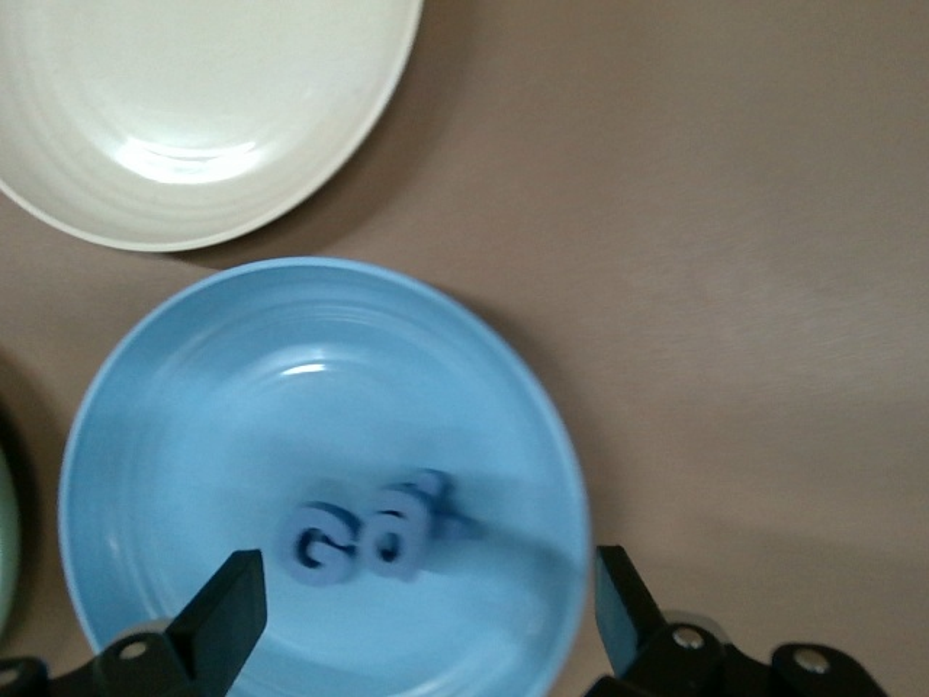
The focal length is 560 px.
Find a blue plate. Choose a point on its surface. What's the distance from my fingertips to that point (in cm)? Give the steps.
Where the fingertips would meet: at (430, 555), depth ≈ 16.4 cm
Blue plate: at (295, 384), depth ≈ 22.2 cm
Ahead = object depth − fingertip depth = 22.2 − 16.4 = 5.8 cm
Right of the fingertips ≈ -5.7 cm
Down from the fingertips ≈ -4.7 cm
Distance = √(ahead² + right² + down²) = √(5.8² + (-5.7)² + (-4.7)²) = 9.4 cm
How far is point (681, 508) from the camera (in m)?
0.209
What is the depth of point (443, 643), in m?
0.216
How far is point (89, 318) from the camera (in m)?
0.238
